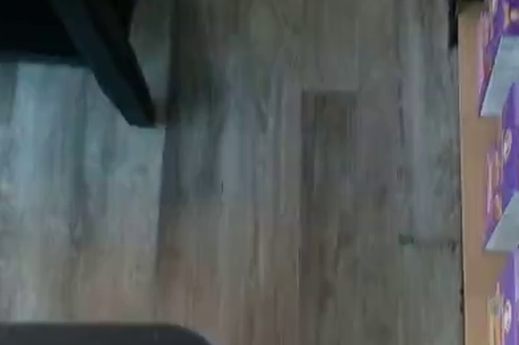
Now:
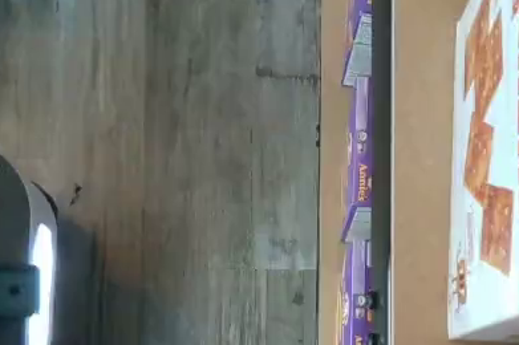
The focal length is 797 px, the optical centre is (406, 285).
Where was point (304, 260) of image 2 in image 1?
out of view
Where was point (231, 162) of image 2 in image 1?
[378, 326]
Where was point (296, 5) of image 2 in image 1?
[434, 178]
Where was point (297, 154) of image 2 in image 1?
[440, 316]
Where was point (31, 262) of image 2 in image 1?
out of view
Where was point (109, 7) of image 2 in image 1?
[268, 189]
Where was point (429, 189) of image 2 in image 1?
out of view
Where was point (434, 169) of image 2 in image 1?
out of view
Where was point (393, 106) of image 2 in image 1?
out of view
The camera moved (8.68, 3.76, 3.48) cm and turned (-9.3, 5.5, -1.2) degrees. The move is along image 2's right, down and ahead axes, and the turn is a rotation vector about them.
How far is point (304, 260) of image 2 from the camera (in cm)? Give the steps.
Match in image 1: out of view, so can't triangulate
Depth by eye ≈ 104.4 cm
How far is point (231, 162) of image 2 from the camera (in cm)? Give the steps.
Match in image 1: (378, 326)
Lens distortion: small
Without the rotation = (378, 326) rotated by (9.3, -5.5, 1.2) degrees = (301, 195)
Shift in x = 301 − 231 = 70 px
Pixels from centre = 301 − 406 = -105 px
Depth = (focal length × move right − pixels from centre × move ahead) ÷ shift = (797 × 8.68 − (-105) × 3.48) ÷ 70 = (6917.96 − (-365.4)) ÷ 70 = 7283.36 ÷ 70 = 104.0 cm
